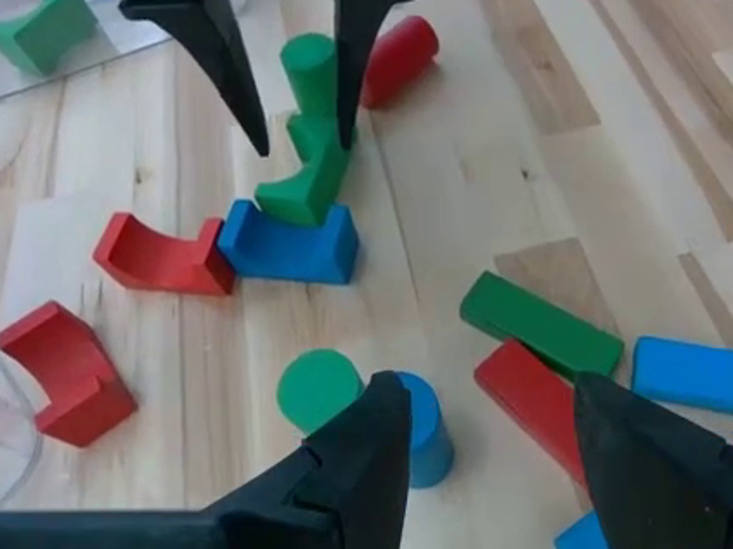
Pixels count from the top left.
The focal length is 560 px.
How far forward along the approach axis does the blue cylinder at <432, 447> sit relative to the gripper's fingertips?
[a] 4.4 in
[b] 2.8 in
=> [b]
How far is the green cylinder at <309, 59> displaced vertically from the end effector's aim, in the end effector frame?
[a] down: 3.0 in
[b] up: 3.0 in
=> [b]
Does reaching the green bar at <506, 310> mean moving the hand left or right?
[a] left
[b] right
=> [b]
How far to the side of the end effector does the red arch block at <155, 262> lie?
[a] right: 6.3 in
[b] left: 6.3 in
=> [b]
Hey, is the hand aimed at the blue cylinder at <432, 447> to within about 1 in?
[a] No
[b] Yes
=> [a]
